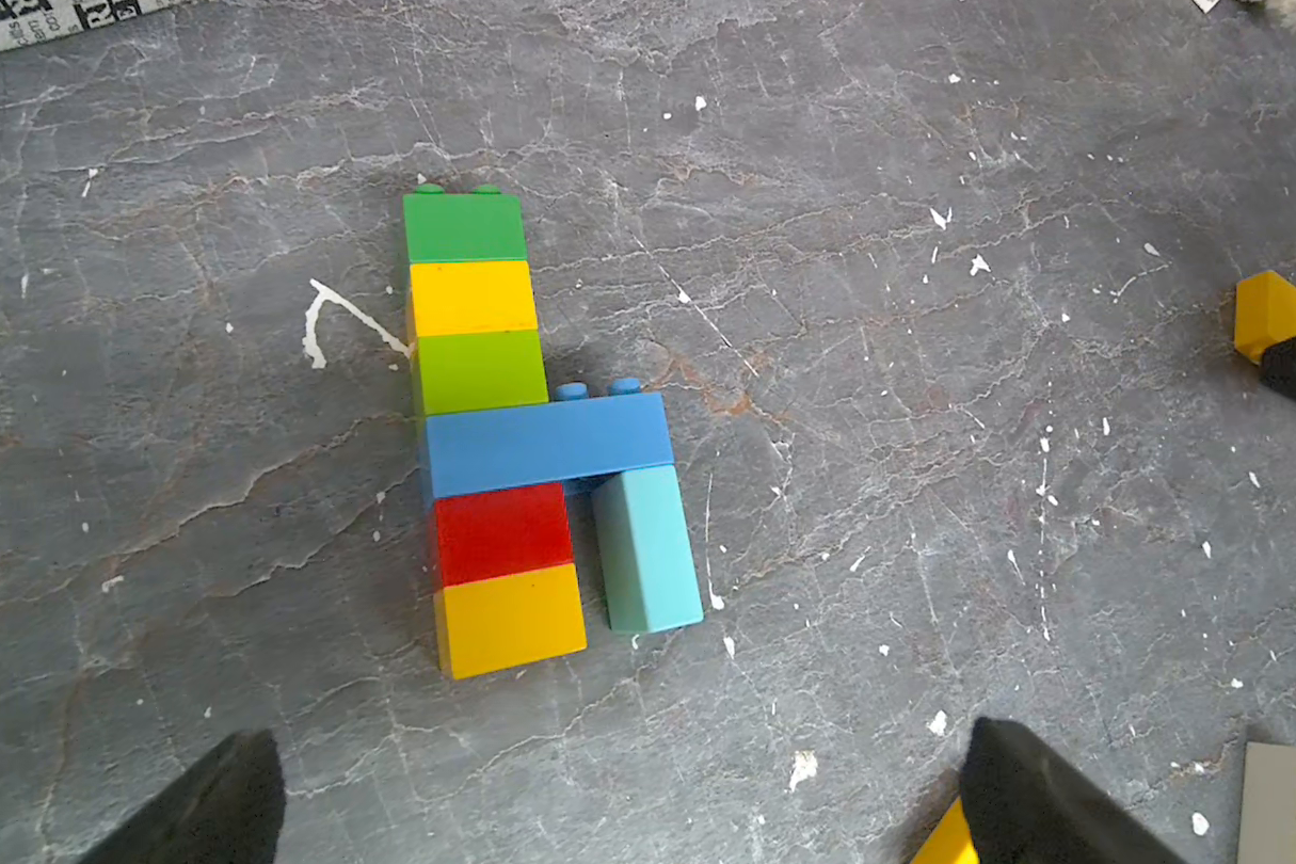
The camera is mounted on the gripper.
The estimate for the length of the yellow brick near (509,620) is thirty-four millimetres.
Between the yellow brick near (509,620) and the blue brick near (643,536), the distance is thirty-nine millimetres.
